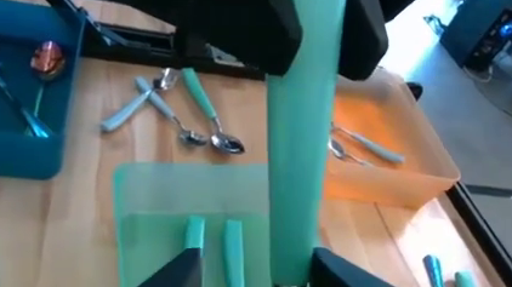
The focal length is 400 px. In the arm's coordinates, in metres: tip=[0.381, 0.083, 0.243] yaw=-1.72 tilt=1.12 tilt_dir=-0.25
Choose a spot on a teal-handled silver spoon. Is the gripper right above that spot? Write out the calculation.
Teal-handled silver spoon: at (293, 168)
Where the gripper would land: (266, 270)
Error right in the image ≈ -0.001 m
Error up in the image ≈ 0.008 m
Image right, in the arm's axes = (cos(yaw), sin(yaw)) = (cos(-1.72), sin(-1.72)) = (-0.149, -0.989)
Image up, in the arm's axes = (-sin(yaw), cos(yaw)) = (0.989, -0.149)
Move = error right × image right + error up × image up = -0.001 × (-0.149, -0.989) + 0.008 × (0.989, -0.149) = (0.008, 0.000) m
Goal = tip + move = (0.381, 0.083) + (0.008, 0.000) = (0.389, 0.083) m
Distance to move = √(0.008² + 0.000²) = 0.008 m
Lined up (within 0.02 m)? 0.008 < 0.02, so yes
